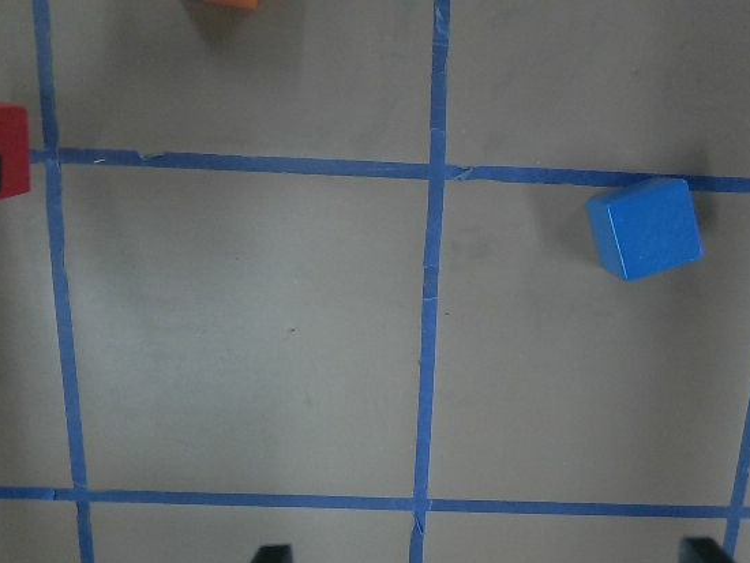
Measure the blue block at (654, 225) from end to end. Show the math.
Real size ≈ 6.1 cm
Edges: (596, 242), (695, 214)
Size in pixels = √((695 - 596)² + (242 - 214)²) = 103 px
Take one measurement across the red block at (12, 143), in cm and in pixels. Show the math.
Real size ≈ 4.8 cm
Edges: (12, 105), (12, 195)
Size in pixels = 195 - 105 = 90 px
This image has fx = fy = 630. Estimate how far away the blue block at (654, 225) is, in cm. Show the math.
Depth = focal length · real size / size in pixels = 630 · 6.1 / 103 = 37.3 cm
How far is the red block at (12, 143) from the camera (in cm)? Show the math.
Depth = focal length · real size / size in pixels = 630 · 4.8 / 90 = 33.6 cm
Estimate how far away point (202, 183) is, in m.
0.41
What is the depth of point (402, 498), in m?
0.47
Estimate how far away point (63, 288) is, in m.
0.42
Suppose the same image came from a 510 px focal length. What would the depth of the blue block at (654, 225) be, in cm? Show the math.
Depth = focal length · real size / size in pixels = 510 · 6.1 / 103 = 30.2 cm
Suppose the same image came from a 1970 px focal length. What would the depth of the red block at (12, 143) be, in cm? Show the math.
Depth = focal length · real size / size in pixels = 1970 · 4.8 / 90 = 105.1 cm
